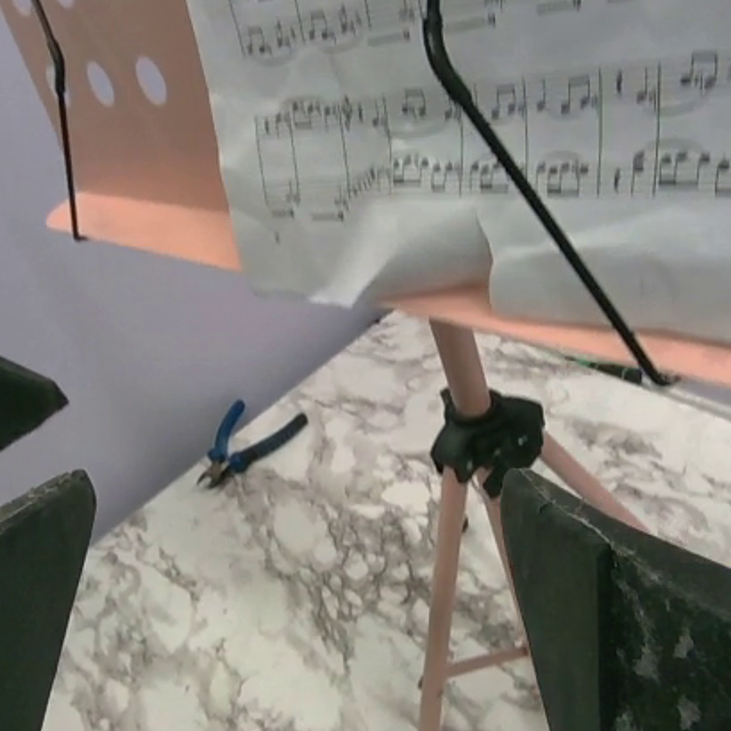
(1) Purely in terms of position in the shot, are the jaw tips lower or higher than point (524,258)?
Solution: Lower
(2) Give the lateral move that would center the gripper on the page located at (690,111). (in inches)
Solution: right by 3.4
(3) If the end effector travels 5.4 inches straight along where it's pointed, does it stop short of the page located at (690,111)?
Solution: No
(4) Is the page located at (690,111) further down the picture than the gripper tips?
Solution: No
